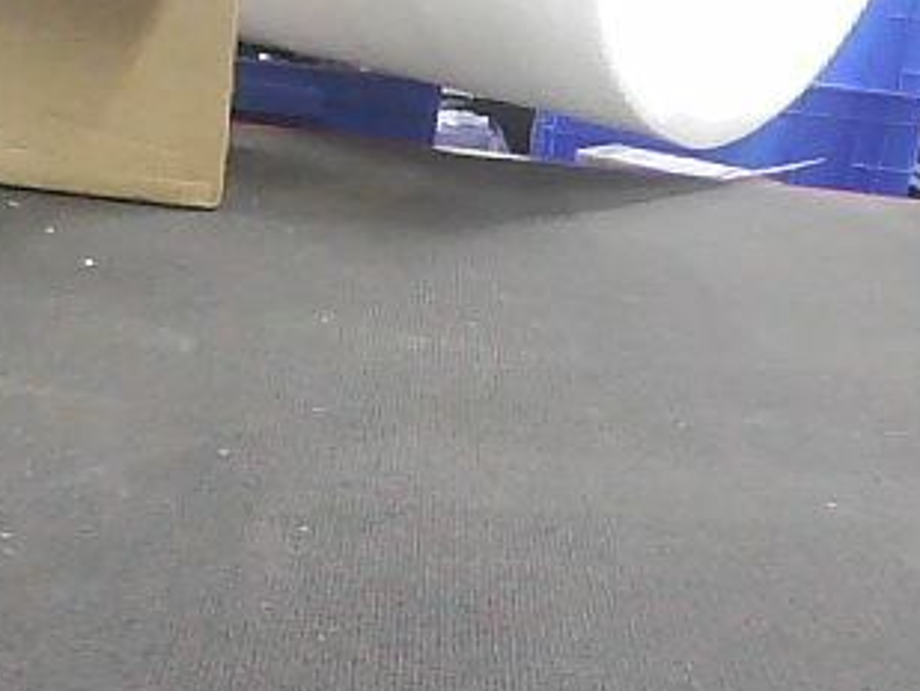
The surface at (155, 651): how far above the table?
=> around 0.000 meters
